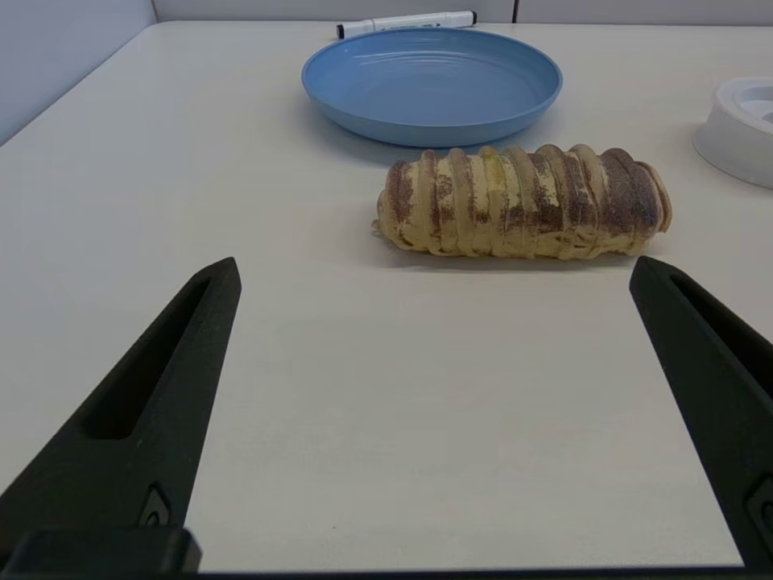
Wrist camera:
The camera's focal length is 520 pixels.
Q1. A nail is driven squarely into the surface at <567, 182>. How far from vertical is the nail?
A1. Around 15 degrees

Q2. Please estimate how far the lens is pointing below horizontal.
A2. Around 42 degrees

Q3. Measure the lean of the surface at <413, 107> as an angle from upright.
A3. Around 89 degrees

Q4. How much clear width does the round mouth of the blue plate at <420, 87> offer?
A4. Around 7.7 inches

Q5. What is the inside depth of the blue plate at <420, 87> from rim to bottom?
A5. Around 0.9 inches

